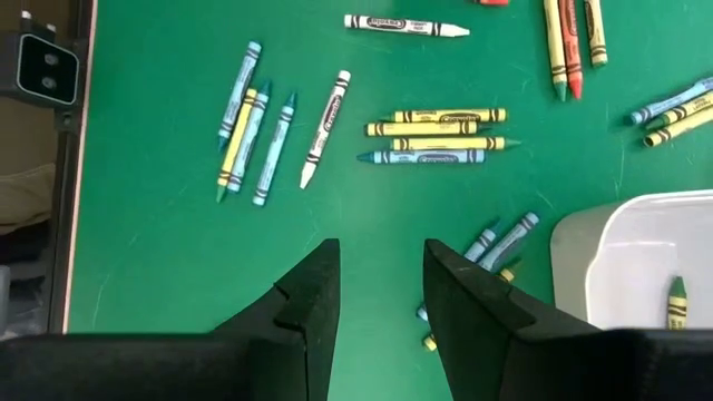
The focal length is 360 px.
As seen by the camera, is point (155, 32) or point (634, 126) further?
point (155, 32)

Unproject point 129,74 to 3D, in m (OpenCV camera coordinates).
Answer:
(-0.188, -0.103, 0.300)

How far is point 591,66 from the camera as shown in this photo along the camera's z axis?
9.99 inches

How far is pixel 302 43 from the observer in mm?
282

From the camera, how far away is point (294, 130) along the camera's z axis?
27.9cm

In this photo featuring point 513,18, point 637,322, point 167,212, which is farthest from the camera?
point 167,212

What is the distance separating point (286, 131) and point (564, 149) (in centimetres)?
20.1

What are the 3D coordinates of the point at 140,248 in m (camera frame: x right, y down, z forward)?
(-0.172, 0.042, 0.290)

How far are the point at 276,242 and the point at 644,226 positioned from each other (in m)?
0.257

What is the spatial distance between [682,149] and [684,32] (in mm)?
81

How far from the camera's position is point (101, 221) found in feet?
0.972

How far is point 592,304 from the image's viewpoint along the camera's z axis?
0.796 ft

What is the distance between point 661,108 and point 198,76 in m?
0.338

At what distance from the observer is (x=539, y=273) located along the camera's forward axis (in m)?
0.250

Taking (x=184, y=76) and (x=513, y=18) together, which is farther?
(x=184, y=76)

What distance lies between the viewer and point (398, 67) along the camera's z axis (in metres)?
0.271

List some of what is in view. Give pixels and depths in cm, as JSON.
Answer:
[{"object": "white tray", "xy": [624, 241], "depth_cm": 24.2}]

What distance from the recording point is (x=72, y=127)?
30.3cm
